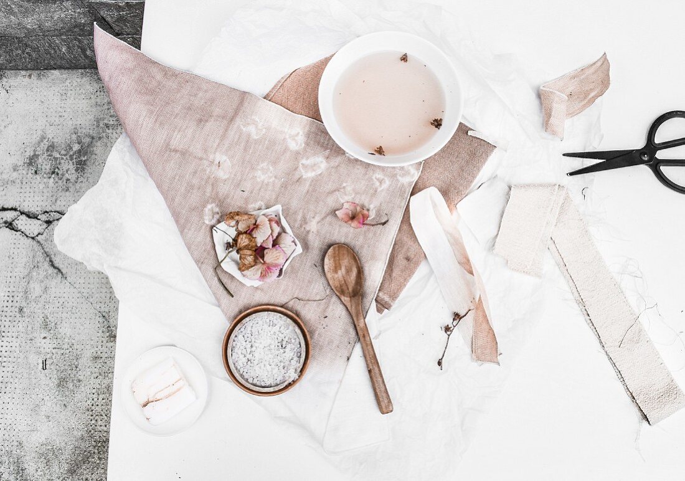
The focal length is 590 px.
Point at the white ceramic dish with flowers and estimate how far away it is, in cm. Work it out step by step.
Position in the image: (255, 245)
Edges: (214, 245), (301, 245)
Span in pixels = 301 - 214 = 87 px
Physical span ≈ 8.9 cm
Depth = focal length · physical span / span in pixels = 590 · 8.9 / 87 = 60.4 cm
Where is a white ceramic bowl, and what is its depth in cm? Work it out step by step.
Position in the image: (402, 47)
Edges: (321, 80), (462, 104)
Span in pixels = √((462 - 321)² + (104 - 80)²) = 143 px
Physical span ≈ 14.9 cm
Depth = focal length · physical span / span in pixels = 590 · 14.9 / 143 = 61.5 cm
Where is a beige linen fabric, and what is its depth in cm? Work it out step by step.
Position in the image: (251, 176)
Edges: (97, 28), (365, 308)
Span in pixels = √((365 - 97)² + (308 - 28)²) = 388 px
Physical span ≈ 41.8 cm
Depth = focal length · physical span / span in pixels = 590 · 41.8 / 388 = 63.6 cm
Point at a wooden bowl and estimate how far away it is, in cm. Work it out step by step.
Position in the image: (228, 340)
Edges: (240, 387), (289, 311)
Span in pixels = √((289 - 240)² + (387 - 311)²) = 90 px
Physical span ≈ 9.2 cm
Depth = focal length · physical span / span in pixels = 590 · 9.2 / 90 = 60.3 cm
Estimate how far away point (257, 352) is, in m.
0.60
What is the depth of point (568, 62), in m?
0.66
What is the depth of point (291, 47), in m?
0.66
